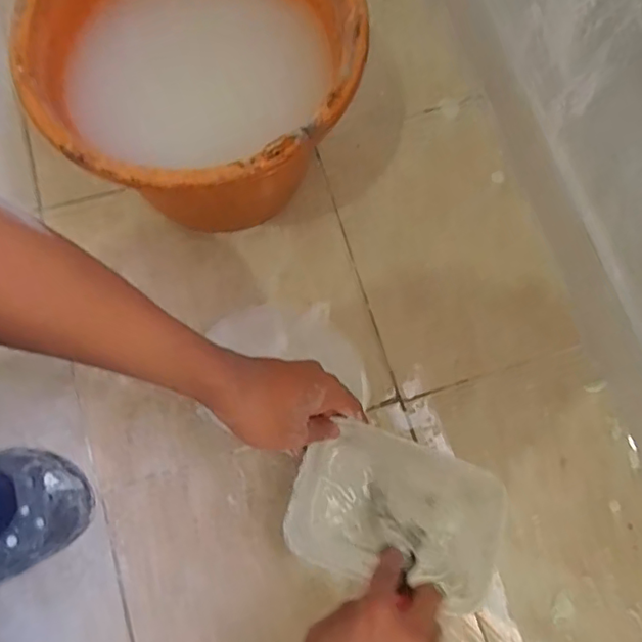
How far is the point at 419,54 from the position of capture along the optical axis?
0.696 m

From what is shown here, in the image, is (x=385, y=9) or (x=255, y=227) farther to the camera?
(x=385, y=9)

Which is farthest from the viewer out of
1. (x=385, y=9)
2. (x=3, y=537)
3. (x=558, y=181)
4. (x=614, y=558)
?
(x=385, y=9)

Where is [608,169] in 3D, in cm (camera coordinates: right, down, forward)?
(25.6, -13.5, 50.7)

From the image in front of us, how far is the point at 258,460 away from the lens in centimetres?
54.7

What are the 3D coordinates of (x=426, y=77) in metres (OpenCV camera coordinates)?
(0.127, -0.292, 0.684)

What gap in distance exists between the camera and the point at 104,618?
51.2 centimetres

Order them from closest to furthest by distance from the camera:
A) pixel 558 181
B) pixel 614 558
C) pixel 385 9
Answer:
pixel 614 558, pixel 558 181, pixel 385 9

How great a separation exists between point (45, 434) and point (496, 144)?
1.850 feet

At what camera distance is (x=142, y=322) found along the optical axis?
1.147ft

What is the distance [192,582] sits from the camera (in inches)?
20.48

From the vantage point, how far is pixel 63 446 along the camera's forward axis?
0.549 metres

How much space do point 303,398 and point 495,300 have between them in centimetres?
27.2

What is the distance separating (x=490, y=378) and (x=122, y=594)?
402 mm

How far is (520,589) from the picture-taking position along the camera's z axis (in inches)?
20.56

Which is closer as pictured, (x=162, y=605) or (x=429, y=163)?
(x=162, y=605)

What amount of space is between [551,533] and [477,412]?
127 mm

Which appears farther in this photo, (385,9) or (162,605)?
(385,9)

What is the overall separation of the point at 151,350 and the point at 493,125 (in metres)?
0.484

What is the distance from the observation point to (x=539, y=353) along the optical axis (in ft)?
1.911

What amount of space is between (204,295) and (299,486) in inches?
8.85

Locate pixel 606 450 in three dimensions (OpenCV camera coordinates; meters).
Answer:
(0.279, 0.126, 0.557)

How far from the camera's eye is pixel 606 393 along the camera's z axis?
57.0cm
